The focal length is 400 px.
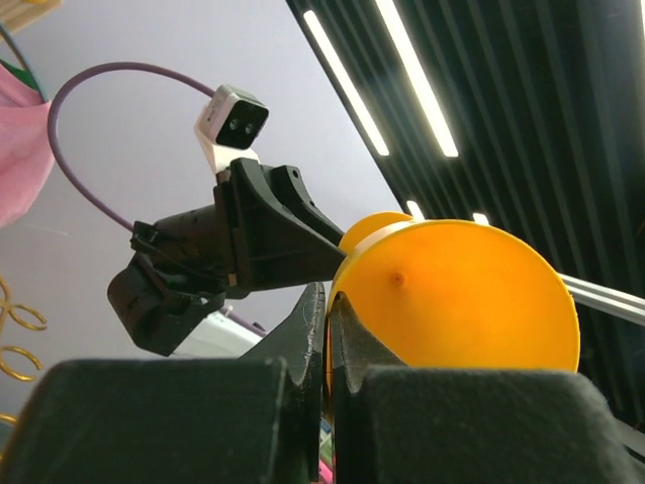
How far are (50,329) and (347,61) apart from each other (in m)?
2.663

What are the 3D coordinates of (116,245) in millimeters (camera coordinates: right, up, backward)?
(-385, -6, -740)

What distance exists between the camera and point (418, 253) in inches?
6.77

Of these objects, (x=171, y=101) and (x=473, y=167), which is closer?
(x=171, y=101)

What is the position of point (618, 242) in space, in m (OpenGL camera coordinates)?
(1.619, 0.000, -2.111)

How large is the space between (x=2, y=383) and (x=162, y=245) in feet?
2.001

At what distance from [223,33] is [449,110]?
6.332ft

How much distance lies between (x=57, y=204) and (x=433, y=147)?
8.192ft

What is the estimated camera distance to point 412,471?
2.9 centimetres

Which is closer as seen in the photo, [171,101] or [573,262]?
[171,101]

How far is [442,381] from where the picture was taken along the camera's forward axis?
33 mm

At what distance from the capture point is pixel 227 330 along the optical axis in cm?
45.4

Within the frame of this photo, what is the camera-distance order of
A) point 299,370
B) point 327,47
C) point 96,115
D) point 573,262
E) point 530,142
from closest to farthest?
1. point 299,370
2. point 96,115
3. point 530,142
4. point 573,262
5. point 327,47

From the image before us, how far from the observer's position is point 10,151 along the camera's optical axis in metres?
0.483

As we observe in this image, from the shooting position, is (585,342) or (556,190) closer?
(556,190)

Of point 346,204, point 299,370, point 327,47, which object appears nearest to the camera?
point 299,370

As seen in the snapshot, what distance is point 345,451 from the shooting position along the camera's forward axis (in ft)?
0.199

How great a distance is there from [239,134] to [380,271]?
20.1 centimetres

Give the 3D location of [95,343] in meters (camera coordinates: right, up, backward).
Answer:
(-0.440, -0.196, -0.762)

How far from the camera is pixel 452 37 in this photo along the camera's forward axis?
2017 mm

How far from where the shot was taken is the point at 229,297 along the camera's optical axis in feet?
1.433

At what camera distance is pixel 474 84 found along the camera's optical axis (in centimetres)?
205.5

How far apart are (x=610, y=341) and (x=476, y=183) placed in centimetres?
151.9
